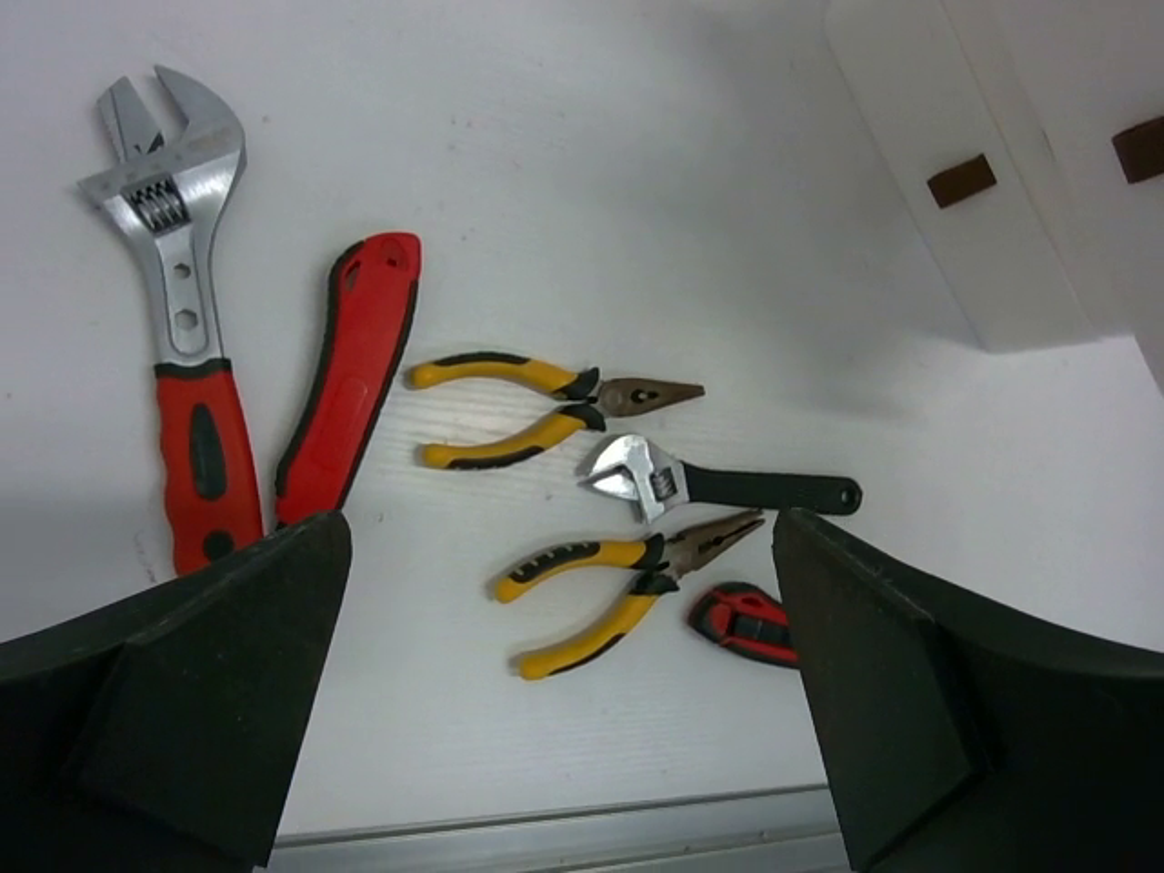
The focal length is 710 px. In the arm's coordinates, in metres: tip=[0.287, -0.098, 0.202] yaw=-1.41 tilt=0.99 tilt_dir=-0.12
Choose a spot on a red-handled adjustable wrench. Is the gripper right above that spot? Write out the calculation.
Red-handled adjustable wrench: pixel (191, 391)
Where the gripper would land: (407, 500)
Error right in the picture ≈ -0.092 m
Error up in the picture ≈ 0.047 m
Picture right, in the arm's axes = (cos(yaw), sin(yaw)) = (cos(-1.41), sin(-1.41)) = (0.160, -0.987)
Picture up, in the arm's axes = (-sin(yaw), cos(yaw)) = (0.987, 0.160)
Move = error right × picture right + error up × picture up = -0.092 × (0.160, -0.987) + 0.047 × (0.987, 0.160) = (0.032, 0.098) m
Goal = tip + move = (0.287, -0.098) + (0.032, 0.098) = (0.319, 0.000) m
Distance to move = √(0.032² + 0.098²) = 0.103 m
Lined up (within 0.02 m)? 0.103 ≥ 0.02, so no
